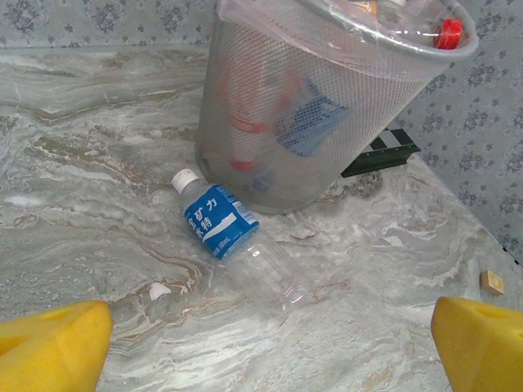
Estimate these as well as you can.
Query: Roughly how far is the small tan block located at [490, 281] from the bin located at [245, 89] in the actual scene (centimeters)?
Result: Estimated: 49.9 centimeters.
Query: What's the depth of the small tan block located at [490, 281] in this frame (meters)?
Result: It's about 0.514 meters away.
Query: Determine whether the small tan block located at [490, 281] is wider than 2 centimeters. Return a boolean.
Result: true
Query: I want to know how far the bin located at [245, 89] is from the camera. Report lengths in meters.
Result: Approximately 0.304 meters.
